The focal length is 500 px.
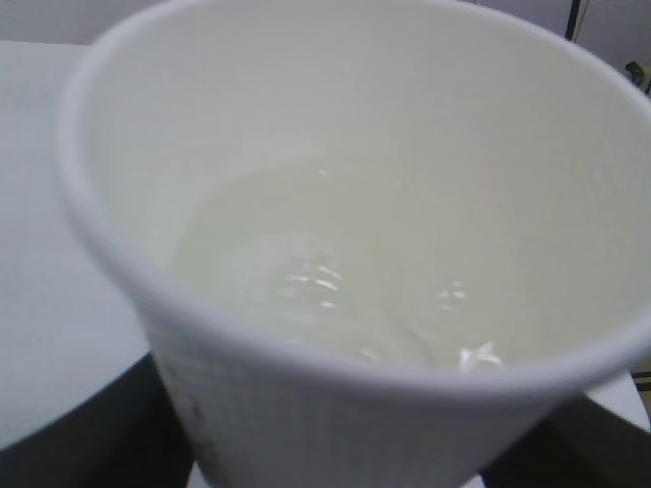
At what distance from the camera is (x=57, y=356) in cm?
23.4

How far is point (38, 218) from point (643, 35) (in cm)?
108.8

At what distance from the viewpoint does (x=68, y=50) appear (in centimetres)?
53.3

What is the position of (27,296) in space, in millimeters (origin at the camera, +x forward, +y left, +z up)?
(262, 155, -36)

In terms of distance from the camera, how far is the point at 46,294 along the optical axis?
0.264 meters

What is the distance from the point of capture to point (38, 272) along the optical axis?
27.6 centimetres

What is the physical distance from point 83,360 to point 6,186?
17.1 centimetres

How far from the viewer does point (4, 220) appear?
310 millimetres

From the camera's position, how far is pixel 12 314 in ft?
0.828

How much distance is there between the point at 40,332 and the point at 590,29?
106.6cm

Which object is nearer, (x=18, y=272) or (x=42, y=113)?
(x=18, y=272)

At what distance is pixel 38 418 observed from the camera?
8.28 inches

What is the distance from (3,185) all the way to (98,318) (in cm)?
15.2

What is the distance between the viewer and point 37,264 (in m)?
0.281

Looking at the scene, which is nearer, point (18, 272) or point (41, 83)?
point (18, 272)

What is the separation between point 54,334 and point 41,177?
0.150m

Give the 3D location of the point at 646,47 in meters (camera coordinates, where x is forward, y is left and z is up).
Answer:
(0.986, -0.627, 0.353)

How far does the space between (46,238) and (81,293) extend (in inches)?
2.23

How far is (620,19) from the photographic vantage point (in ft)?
3.122

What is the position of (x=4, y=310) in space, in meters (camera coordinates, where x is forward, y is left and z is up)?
(0.255, 0.162, -0.042)
